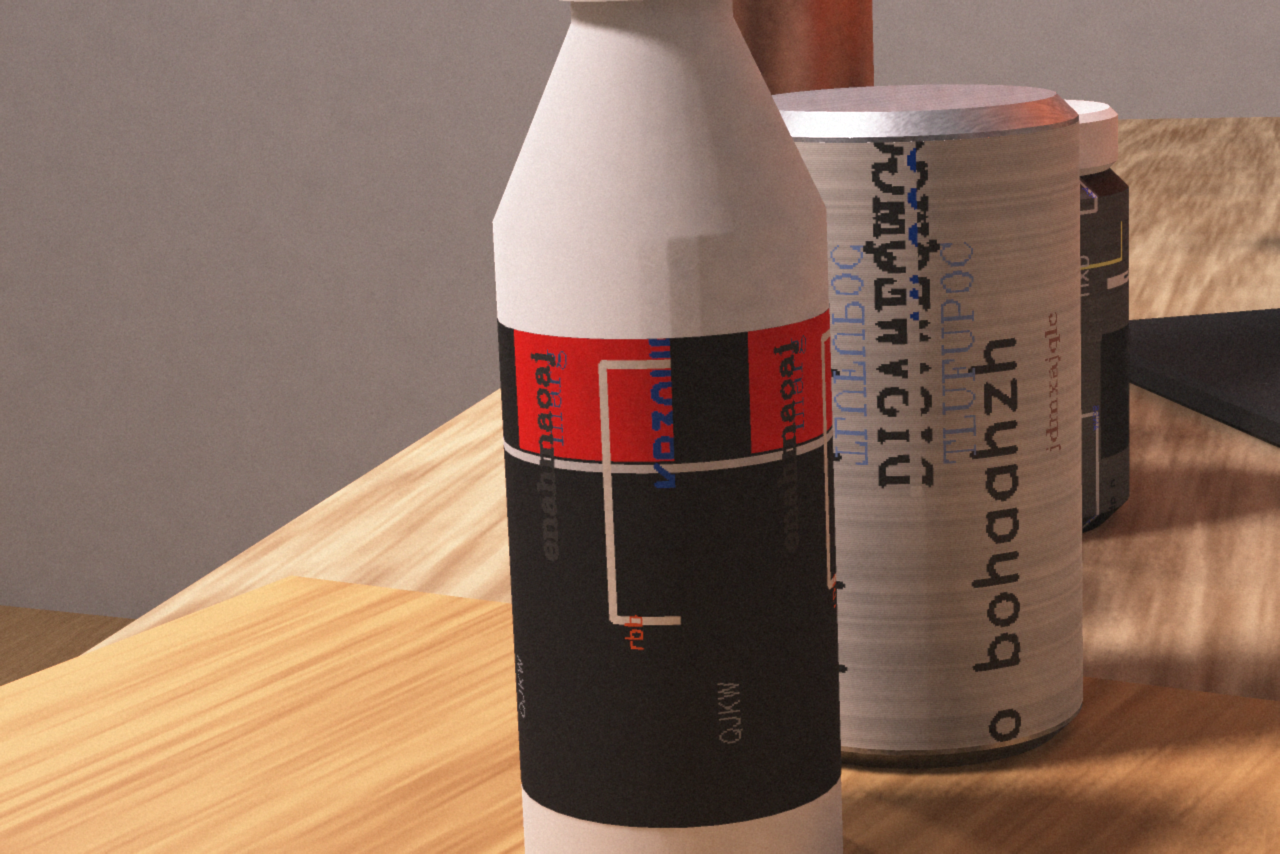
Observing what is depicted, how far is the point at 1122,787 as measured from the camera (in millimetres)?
482

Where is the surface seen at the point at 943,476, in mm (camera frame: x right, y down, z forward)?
(55, 9, 481)

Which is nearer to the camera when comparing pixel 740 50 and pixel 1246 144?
pixel 740 50

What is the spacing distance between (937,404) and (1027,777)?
71 mm

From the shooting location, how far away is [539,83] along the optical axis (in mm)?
3400

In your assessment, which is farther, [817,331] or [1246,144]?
[1246,144]

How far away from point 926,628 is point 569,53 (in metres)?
0.131

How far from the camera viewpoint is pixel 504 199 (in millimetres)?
429

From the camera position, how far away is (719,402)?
1.360 feet

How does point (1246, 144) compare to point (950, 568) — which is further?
point (1246, 144)

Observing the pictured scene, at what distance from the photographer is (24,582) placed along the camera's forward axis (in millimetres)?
3937

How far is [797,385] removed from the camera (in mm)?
423

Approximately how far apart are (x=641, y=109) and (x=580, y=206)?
0.018 m

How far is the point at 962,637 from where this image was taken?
1.599 feet

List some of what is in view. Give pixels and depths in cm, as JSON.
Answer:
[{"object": "can", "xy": [952, 414], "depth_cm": 47.9}]

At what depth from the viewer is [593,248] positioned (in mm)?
411

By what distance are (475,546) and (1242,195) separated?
2.405ft

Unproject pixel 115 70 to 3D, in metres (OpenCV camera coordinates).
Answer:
(-0.724, -0.492, 3.682)
